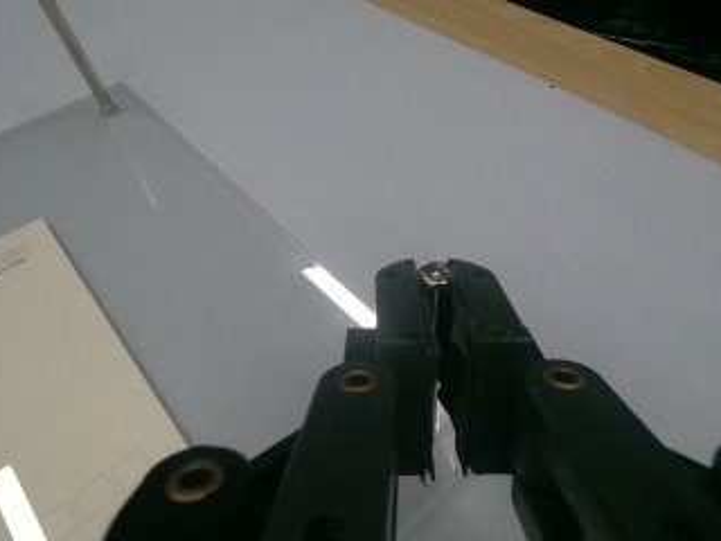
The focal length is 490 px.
Seen from the camera, of the point at x=1, y=143 and the point at x=589, y=77 the further one is the point at x=589, y=77.
Looking through the camera, the point at x=361, y=422 is about 0.06 metres away.
Seen from the camera, the point at x=7, y=125 lies at a depth of 0.25 metres.
From the viewpoint of this photo, the point at x=55, y=451 is 0.14 metres away.
Along the camera's viewing axis, the point at x=564, y=208 is 0.19 metres out.
